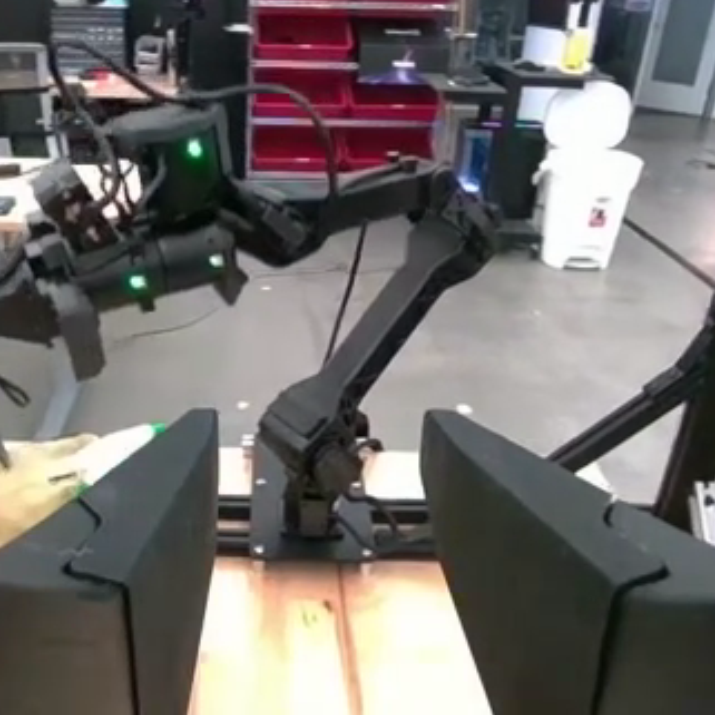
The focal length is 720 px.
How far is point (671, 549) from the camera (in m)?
0.063
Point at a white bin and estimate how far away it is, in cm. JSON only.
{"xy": [589, 174], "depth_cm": 350.7}
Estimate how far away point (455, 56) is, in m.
3.794
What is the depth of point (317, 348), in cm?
302.5
